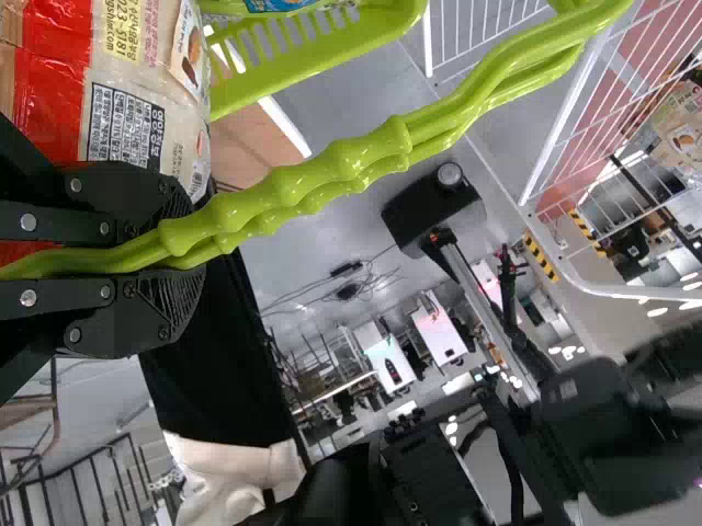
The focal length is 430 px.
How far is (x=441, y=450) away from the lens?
0.280 m

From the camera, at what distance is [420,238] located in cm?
258.9

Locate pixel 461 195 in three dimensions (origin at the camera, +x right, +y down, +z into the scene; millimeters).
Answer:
(638, -364, 2477)

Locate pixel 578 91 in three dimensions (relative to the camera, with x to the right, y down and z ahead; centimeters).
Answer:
(20.0, -14.7, 37.4)

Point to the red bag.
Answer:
(55, 93)

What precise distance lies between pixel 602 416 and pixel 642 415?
0.019 metres

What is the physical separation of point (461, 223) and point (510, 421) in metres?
2.498

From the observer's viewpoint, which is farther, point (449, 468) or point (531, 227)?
point (531, 227)

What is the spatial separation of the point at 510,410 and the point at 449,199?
7.650 ft

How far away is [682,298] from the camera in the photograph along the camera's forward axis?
54.8 cm

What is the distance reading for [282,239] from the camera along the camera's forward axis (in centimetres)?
260.6

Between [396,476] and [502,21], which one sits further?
[502,21]

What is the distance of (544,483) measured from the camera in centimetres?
25.1

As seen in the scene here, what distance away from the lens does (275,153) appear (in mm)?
1585

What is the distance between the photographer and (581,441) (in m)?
0.238

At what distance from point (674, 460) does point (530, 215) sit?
450 millimetres

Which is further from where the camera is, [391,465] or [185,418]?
[185,418]

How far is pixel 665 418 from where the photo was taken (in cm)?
22.2
